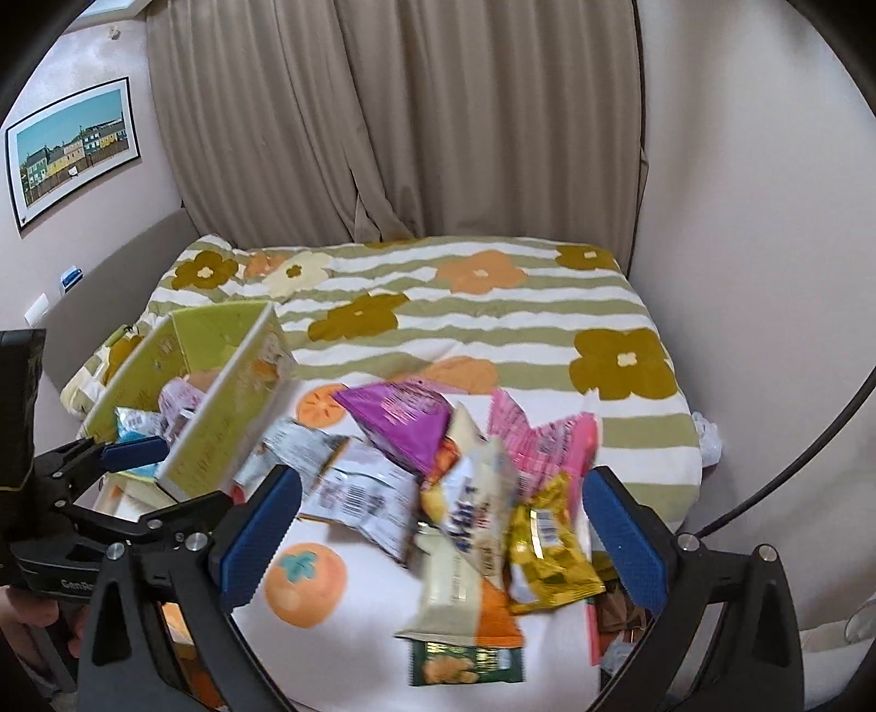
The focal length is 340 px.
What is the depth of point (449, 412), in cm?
31.6
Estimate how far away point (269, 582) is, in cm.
26.9
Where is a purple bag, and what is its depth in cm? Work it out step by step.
Pixel: (405, 417)
Edge pixels: (374, 444), (416, 381)
Apparent size = √((416 - 374)² + (444 - 381)²) = 76 px
True size ≈ 7.7 cm
Distance from the camera = focal length × true size / apparent size = 340 × 7.7 / 76 = 34.4 cm
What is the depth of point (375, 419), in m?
0.323
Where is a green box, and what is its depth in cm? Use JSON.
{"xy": [219, 438], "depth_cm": 32.1}
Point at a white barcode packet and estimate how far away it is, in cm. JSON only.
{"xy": [367, 499], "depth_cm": 27.5}
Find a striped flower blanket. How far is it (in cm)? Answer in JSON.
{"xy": [466, 307], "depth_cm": 90.5}
